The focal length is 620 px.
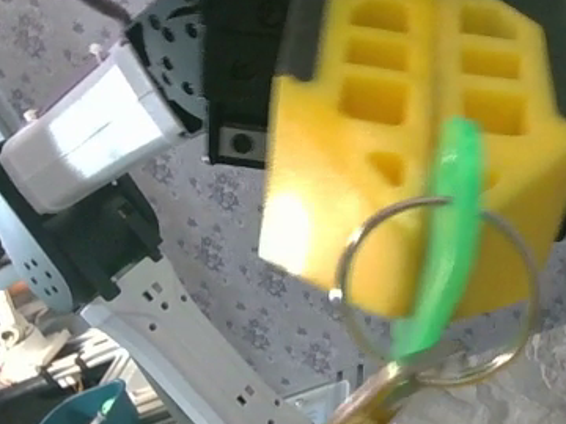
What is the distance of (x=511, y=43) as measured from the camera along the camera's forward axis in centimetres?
10.6

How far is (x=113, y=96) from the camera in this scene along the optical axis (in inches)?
12.28

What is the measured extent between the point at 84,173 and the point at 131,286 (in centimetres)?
10.9

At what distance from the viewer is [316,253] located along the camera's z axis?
0.094 m

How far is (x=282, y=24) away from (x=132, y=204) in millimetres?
330

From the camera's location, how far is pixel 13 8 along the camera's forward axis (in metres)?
0.702

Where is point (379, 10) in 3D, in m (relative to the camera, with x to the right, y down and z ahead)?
(0.018, -0.037, 0.112)

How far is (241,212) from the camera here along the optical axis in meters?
0.751

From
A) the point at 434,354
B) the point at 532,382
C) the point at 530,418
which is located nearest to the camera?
the point at 434,354

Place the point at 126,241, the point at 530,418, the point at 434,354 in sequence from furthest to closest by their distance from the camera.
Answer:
the point at 530,418
the point at 126,241
the point at 434,354

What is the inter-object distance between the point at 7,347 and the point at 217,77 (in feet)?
4.415

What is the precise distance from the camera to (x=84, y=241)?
42.7cm

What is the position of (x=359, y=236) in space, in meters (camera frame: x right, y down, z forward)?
(0.010, 0.003, 0.080)

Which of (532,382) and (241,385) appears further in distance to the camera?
(532,382)

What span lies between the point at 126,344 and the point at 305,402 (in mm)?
401

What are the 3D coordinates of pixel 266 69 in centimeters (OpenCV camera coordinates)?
(-0.4, -3.5, 15.3)

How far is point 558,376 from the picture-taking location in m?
0.621

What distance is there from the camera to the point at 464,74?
10.0 centimetres

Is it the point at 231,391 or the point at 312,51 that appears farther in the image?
the point at 231,391

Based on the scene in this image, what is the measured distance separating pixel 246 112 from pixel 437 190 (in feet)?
0.308

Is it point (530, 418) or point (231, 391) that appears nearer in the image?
point (231, 391)

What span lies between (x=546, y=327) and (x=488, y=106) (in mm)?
742

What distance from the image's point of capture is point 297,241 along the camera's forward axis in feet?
0.321
